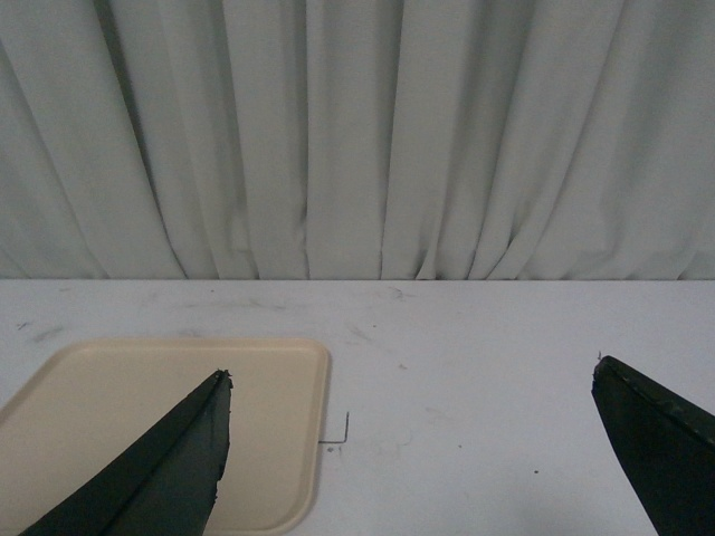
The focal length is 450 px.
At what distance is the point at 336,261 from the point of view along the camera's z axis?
0.61 meters

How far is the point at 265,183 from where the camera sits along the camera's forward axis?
20.78 inches

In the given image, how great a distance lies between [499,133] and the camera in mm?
502

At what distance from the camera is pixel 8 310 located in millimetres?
583

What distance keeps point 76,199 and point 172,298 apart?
0.556ft

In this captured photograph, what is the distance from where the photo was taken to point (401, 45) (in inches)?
17.51

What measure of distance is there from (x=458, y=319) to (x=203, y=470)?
493 mm

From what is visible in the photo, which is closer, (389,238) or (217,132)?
(217,132)

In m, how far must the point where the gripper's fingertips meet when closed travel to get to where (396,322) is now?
0.45

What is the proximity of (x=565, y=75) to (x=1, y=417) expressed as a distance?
64.6 cm

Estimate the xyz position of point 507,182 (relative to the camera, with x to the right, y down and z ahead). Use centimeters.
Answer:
(17.5, -10.7, 52.1)

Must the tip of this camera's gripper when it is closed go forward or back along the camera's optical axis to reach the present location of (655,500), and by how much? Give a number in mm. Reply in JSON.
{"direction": "back", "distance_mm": 20}

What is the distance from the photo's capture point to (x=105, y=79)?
1.540ft

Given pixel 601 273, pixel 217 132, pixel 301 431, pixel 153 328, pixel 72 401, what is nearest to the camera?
pixel 301 431

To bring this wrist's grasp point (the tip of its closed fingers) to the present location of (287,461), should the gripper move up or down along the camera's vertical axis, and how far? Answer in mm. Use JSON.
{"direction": "down", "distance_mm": 139}

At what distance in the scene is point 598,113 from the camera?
0.47 meters

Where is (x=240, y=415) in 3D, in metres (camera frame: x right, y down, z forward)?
(-0.113, 0.137, 0.425)

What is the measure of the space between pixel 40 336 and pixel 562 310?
649 mm

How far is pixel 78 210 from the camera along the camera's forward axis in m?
0.56

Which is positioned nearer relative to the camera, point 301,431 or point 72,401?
point 301,431

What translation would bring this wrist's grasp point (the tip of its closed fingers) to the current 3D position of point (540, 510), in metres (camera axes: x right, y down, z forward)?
(0.134, 0.163, 0.243)

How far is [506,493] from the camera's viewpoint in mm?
357

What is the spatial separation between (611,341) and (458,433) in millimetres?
241

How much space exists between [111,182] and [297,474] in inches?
16.18

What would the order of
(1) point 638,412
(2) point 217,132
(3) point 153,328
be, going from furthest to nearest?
(3) point 153,328 > (2) point 217,132 > (1) point 638,412

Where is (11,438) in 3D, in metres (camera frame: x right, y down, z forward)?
(-0.318, 0.151, 0.404)
